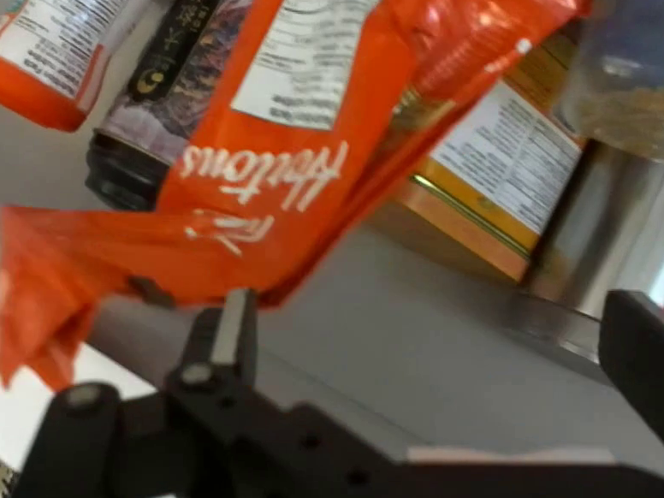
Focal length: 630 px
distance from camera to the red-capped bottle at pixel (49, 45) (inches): 11.4
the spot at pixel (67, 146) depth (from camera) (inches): 16.5
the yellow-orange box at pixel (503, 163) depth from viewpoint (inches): 10.7
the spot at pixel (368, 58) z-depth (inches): 7.4
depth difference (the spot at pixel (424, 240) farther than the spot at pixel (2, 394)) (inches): 5.2
